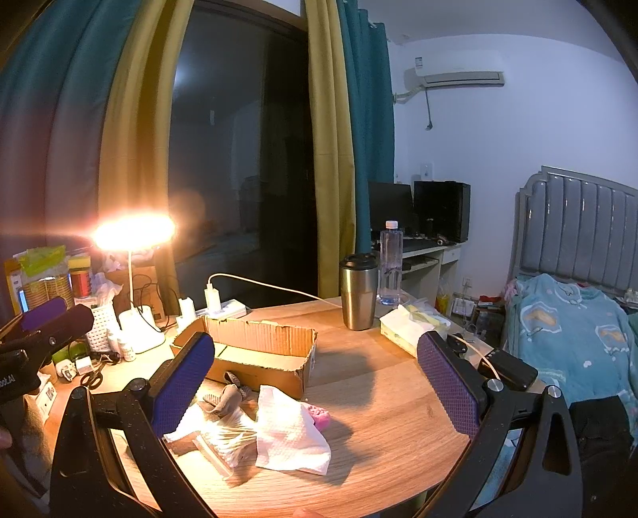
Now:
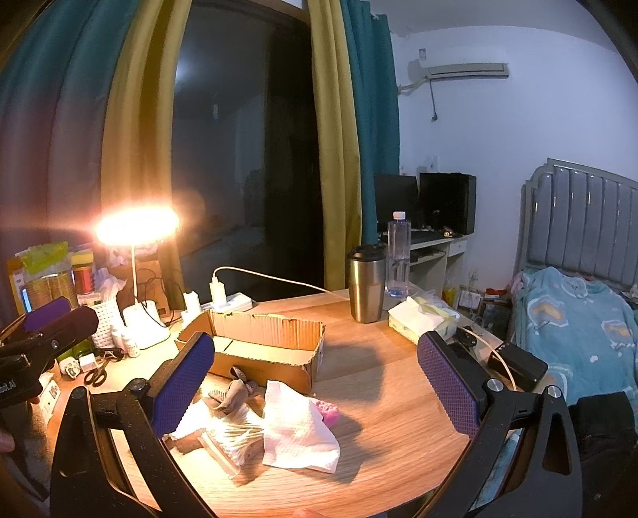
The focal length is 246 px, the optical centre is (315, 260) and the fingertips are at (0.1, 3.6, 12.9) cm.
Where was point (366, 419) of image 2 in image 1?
[357, 423]
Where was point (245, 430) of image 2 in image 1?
[238, 433]
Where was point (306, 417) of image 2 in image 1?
[297, 421]
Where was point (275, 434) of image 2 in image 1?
[268, 437]
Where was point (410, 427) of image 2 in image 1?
[400, 431]
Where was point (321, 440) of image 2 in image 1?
[313, 443]
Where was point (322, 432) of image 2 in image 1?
[313, 435]
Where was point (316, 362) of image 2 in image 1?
[308, 367]
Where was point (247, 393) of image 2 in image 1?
[241, 398]
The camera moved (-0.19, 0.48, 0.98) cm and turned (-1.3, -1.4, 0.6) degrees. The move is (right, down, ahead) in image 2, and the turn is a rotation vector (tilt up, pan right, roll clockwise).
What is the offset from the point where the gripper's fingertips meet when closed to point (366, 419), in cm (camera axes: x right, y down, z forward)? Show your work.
In image 1: (357, 423)
Lens distortion: too large to triangulate
Depth ≈ 28.5 cm
Right of the camera ≈ 7.1 cm
Down from the camera ≈ 22.2 cm
From the fingertips = (right, down, depth) - fingertips = (7.1, 22.2, 28.5) - (0.1, 3.6, 12.9) = (7.0, 18.6, 15.6) cm
Between the fingers? no
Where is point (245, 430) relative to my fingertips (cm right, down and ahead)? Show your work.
In image 1: (238, 433)
Lens distortion: too large to triangulate
Depth ≈ 24.5 cm
Right of the camera ≈ -8.9 cm
Down from the camera ≈ 21.5 cm
From the fingertips = (right, down, depth) - fingertips = (-8.9, 21.5, 24.5) - (0.1, 3.6, 12.9) = (-9.0, 17.9, 11.6) cm
Between the fingers? no
